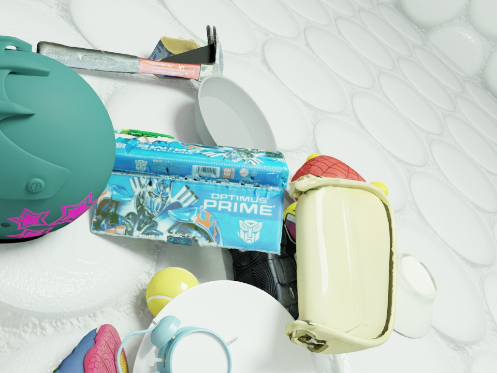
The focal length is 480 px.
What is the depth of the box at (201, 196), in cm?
61.8
